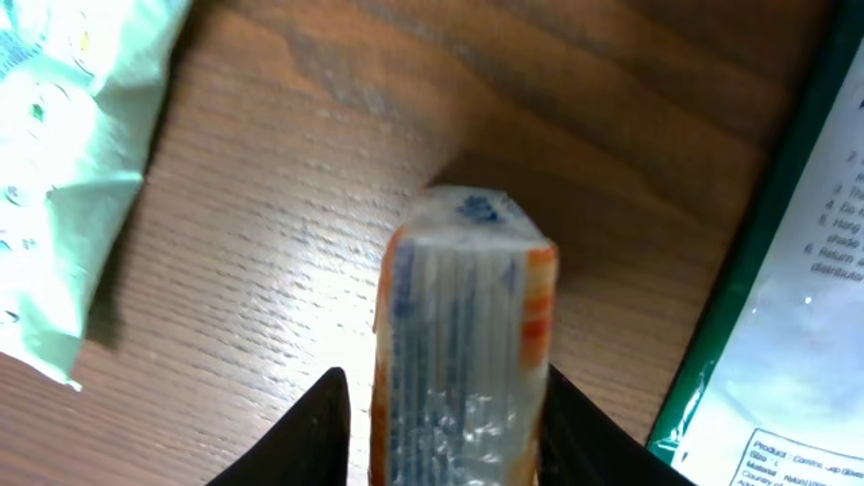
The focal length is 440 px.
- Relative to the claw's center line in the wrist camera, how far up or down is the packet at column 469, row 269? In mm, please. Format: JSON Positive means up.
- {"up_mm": 40}
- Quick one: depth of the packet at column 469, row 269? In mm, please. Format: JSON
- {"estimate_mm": 66}
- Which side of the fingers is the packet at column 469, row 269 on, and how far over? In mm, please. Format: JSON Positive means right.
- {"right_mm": 7}
